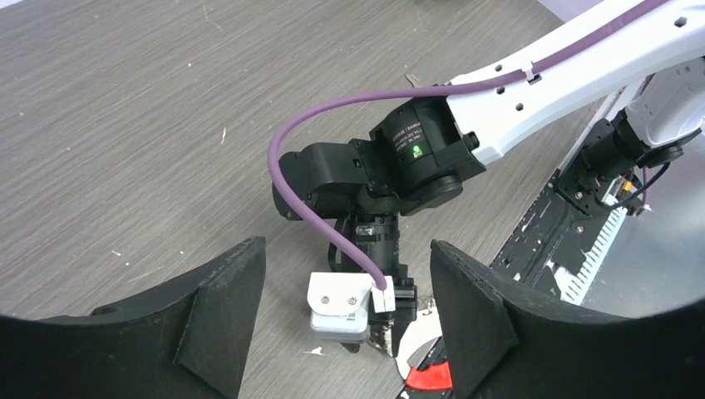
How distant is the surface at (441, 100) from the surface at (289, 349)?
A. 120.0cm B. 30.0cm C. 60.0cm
B. 30.0cm
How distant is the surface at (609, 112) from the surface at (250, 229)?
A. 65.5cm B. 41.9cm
A. 65.5cm
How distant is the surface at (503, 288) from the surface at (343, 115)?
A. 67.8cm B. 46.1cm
B. 46.1cm
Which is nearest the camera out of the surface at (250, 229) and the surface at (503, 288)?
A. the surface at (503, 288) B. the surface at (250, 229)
A. the surface at (503, 288)
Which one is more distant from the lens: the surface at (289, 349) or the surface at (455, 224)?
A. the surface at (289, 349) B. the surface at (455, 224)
B. the surface at (455, 224)
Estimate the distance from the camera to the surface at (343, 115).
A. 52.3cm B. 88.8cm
A. 52.3cm
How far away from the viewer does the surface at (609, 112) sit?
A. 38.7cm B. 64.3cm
B. 64.3cm
